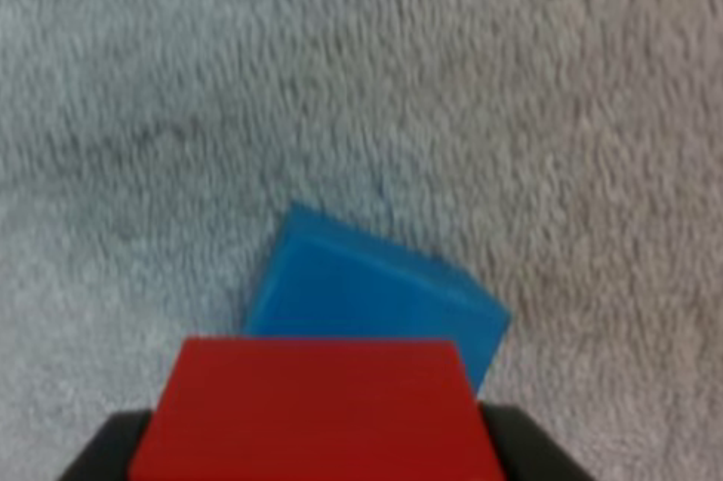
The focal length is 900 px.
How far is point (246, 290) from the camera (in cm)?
19.0
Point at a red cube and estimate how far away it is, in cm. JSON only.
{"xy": [319, 443], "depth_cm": 9.5}
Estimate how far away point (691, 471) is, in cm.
20.0
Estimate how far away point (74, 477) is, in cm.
9.0
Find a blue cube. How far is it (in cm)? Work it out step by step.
Position in the image: (371, 295)
Opposite edges: (267, 266), (494, 358)
Span in pixels = sqrt((494 - 267)**2 + (358 - 266)**2) = 245 px
Real span ~ 4.1 cm
Distance from the camera = focal length * real span / span in pixels = 900 * 4.1 / 245 = 15.1 cm
